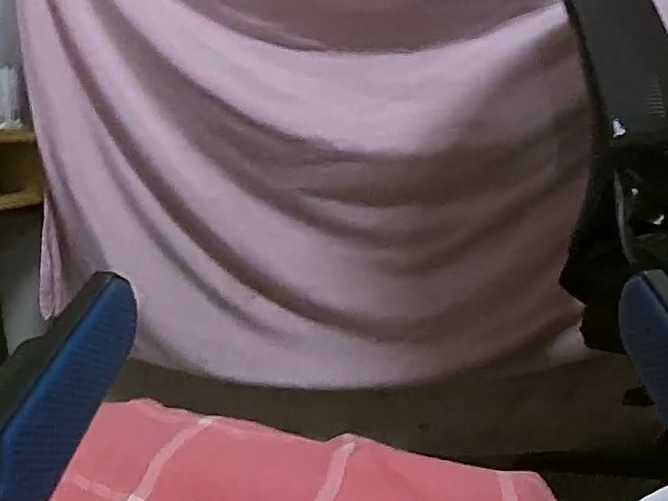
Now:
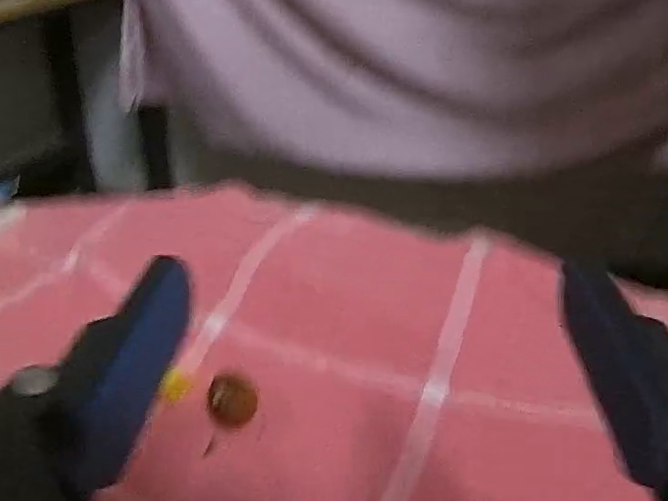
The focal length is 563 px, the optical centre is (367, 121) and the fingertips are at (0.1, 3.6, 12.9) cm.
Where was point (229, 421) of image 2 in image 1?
out of view
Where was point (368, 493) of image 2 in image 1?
out of view
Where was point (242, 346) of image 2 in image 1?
out of view
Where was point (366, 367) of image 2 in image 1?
out of view
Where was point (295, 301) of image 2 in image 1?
[199, 486]
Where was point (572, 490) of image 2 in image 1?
out of view
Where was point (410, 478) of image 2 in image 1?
out of view
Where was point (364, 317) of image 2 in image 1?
[253, 497]
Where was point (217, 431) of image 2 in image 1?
out of view
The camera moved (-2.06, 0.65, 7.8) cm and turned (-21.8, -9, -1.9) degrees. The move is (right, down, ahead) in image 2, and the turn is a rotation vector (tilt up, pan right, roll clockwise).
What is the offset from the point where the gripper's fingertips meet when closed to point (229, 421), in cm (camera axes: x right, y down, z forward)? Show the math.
In image 1: out of view, so can't triangulate
Depth by eye ~ 18.6 cm
Right of the camera ~ -5.2 cm
Down from the camera ~ 11.3 cm
Offset = (right, down, depth) - fingertips = (-5.2, 11.3, 18.6) - (0.1, 3.6, 12.9) = (-5.3, 7.7, 5.7) cm
Between the fingers? no
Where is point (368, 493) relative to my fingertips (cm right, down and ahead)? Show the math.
In image 1: out of view, so can't triangulate
Depth by eye ~ 16.1 cm
Right of the camera ~ 0.1 cm
Down from the camera ~ 12.6 cm
Offset = (right, down, depth) - fingertips = (0.1, 12.6, 16.1) - (0.1, 3.6, 12.9) = (0.0, 9.0, 3.2) cm
Between the fingers? no
